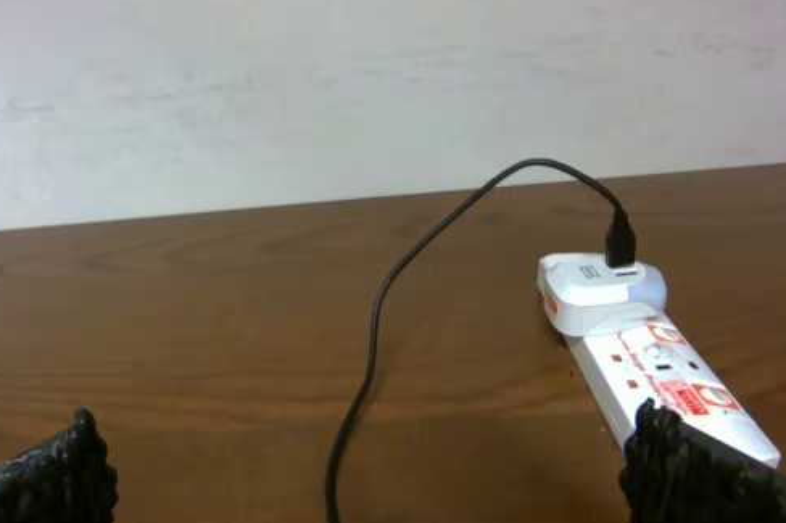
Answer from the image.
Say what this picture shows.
A black cable is plugged into a white adapter on a white power strip, which rests on a brown wooden surface.
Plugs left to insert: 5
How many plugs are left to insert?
5 plugs
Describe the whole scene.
A brown wood-grain surface runs up to a pale, slightly marked wall. On the right is a white power strip with red markings and a white adapter at its far end, with a black cable curving from the adapter down to the bottom of the view. Dark, ridged gripper fingers show at the lower left and lower right corners.
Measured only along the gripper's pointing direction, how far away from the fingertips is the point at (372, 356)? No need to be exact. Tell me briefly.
About 239 mm along the axis.
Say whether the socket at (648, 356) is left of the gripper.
No
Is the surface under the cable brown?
Yes, the surface is brown.
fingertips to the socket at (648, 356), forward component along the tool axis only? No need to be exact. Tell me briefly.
Estimated 191 mm.
